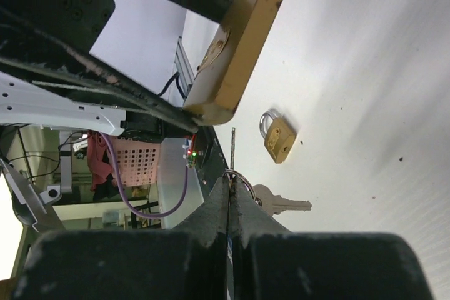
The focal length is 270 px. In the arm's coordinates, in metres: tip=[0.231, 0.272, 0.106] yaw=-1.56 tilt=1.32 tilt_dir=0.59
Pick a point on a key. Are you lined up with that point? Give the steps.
Key: at (275, 203)
Going straight down, the gripper lands at: (359, 178)
Offset right in the picture ≈ 0.012 m, ignoring height (the point only appears left of the landing spot because of the viewpoint)
Offset up in the picture ≈ -0.012 m
Picture right, in the arm's axes = (cos(yaw), sin(yaw)) = (cos(-1.56), sin(-1.56)) = (0.011, -1.000)
Picture up, in the arm's axes = (-sin(yaw), cos(yaw)) = (1.000, 0.011)
Move = offset right × picture right + offset up × picture up = 0.012 × (0.011, -1.000) + (-0.012) × (1.000, 0.011) = (-0.012, -0.012) m
Goal = tip + move = (0.231, 0.272) + (-0.012, -0.012) = (0.219, 0.260) m
Length of the move = √((-0.012)² + (-0.012)²) = 0.017 m
Lined up (within 0.02 m)? 0.017 < 0.02, so yes
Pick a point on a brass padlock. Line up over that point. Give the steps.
Brass padlock: at (279, 134)
Going straight down, the gripper lands at: (359, 178)
Offset right in the picture ≈ -0.086 m
Offset up in the picture ≈ 0.040 m
Picture right, in the arm's axes = (cos(yaw), sin(yaw)) = (cos(-1.56), sin(-1.56)) = (0.011, -1.000)
Picture up, in the arm's axes = (-sin(yaw), cos(yaw)) = (1.000, 0.011)
Move = offset right × picture right + offset up × picture up = -0.086 × (0.011, -1.000) + 0.040 × (1.000, 0.011) = (0.039, 0.086) m
Goal = tip + move = (0.231, 0.272) + (0.039, 0.086) = (0.270, 0.358) m
Length of the move = √(0.039² + 0.086²) = 0.094 m
Lined up before moving (within 0.02 m)? 0.094 ≥ 0.02, so no
